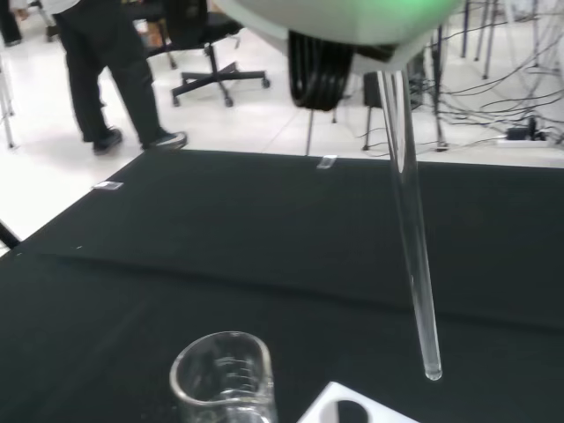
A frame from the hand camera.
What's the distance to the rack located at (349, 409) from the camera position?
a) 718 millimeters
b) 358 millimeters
b
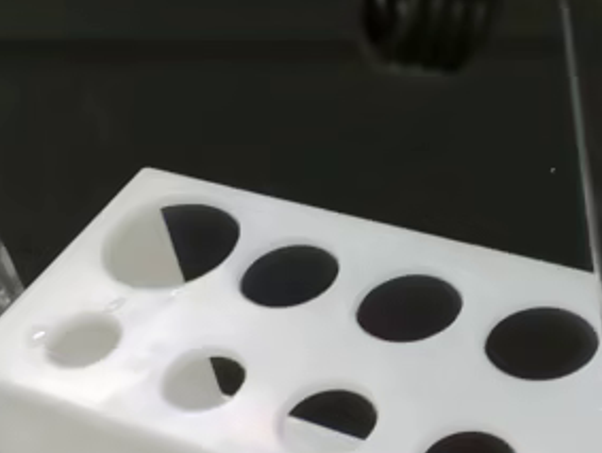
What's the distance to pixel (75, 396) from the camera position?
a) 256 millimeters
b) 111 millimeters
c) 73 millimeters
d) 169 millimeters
a
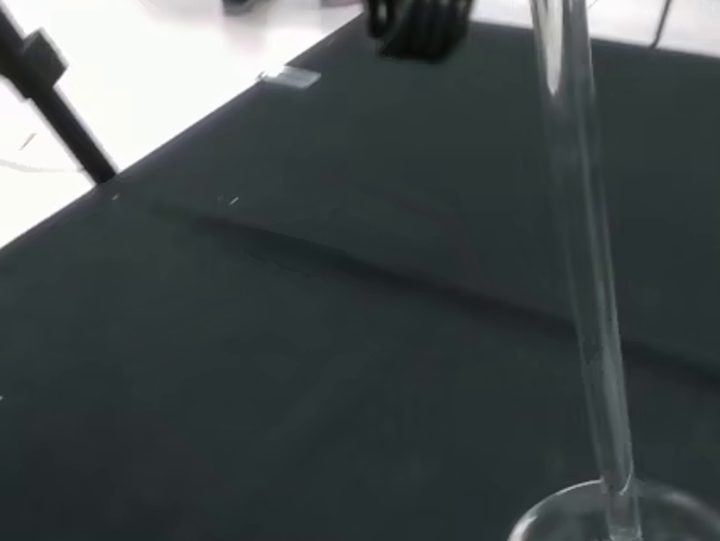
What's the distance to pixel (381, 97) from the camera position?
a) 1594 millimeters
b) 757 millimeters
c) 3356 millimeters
b
